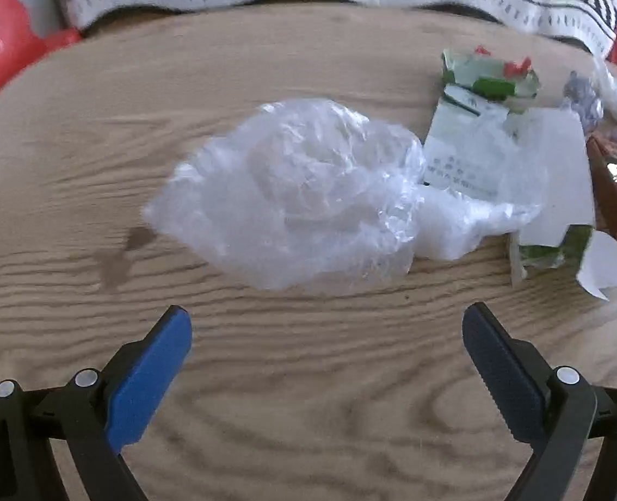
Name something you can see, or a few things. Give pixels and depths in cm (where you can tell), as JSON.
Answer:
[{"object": "round wooden table", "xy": [267, 404], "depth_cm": 12.7}, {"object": "crumpled clear plastic bag", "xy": [300, 192]}]

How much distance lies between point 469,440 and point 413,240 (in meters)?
0.090

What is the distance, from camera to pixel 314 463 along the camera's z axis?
115 mm

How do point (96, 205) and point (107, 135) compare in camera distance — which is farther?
point (107, 135)

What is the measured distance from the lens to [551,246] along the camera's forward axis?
123 mm

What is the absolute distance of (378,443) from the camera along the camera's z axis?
0.117 metres

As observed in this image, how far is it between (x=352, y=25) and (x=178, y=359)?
1.116 feet

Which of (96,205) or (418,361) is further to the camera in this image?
(96,205)

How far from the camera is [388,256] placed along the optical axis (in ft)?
0.425

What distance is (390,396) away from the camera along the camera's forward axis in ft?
0.415

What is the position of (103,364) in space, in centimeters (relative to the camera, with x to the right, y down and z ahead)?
(-10.0, 5.8, 13.4)

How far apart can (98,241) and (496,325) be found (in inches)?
7.83

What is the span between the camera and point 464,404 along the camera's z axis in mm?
121

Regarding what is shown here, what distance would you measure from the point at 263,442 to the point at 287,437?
1.0 centimetres

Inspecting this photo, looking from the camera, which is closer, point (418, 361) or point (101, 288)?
point (418, 361)

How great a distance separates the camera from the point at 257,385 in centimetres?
13.2

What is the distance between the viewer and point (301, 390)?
0.427ft

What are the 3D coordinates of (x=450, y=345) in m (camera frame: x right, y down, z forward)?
(0.062, 0.044, 0.135)
